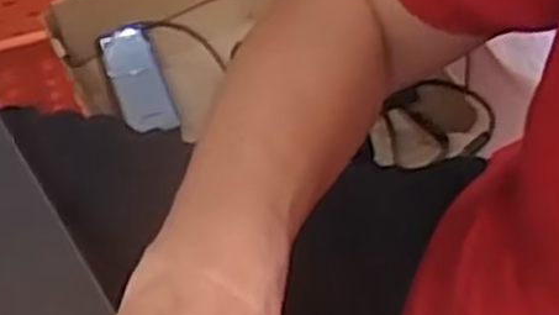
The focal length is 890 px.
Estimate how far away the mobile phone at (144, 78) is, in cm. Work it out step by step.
Opposite edges: (117, 29), (157, 131)
Physical size parallel to the image plane ≈ 10.8 cm
Apparent size = sqrt((157 - 117)^2 + (131 - 29)^2) = 110 px
Depth = focal length * physical size / apparent size = 890 * 10.8 / 110 = 87.4 cm
